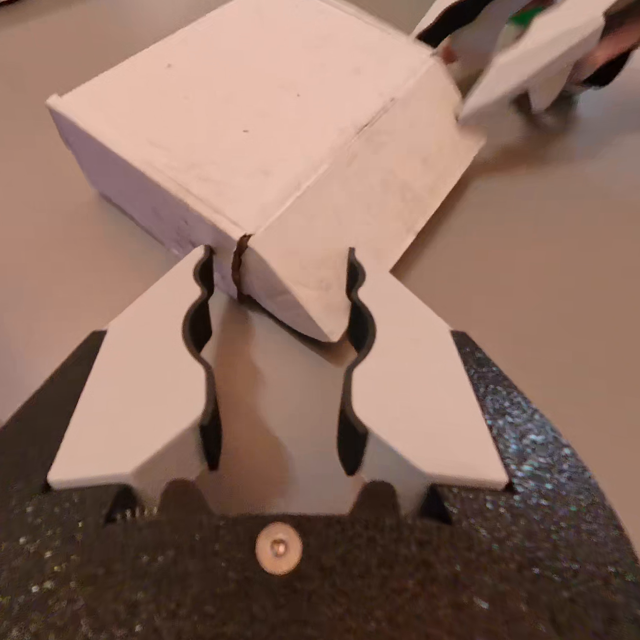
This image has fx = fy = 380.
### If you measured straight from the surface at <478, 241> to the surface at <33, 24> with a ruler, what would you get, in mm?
I get 332mm.

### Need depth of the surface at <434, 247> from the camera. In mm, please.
Maybe 207mm.

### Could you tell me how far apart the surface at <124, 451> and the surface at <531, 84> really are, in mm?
I'd say 225mm.

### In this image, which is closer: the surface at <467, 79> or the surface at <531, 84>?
The surface at <531, 84> is closer to the camera.

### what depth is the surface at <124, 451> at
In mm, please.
Depth: 64mm.

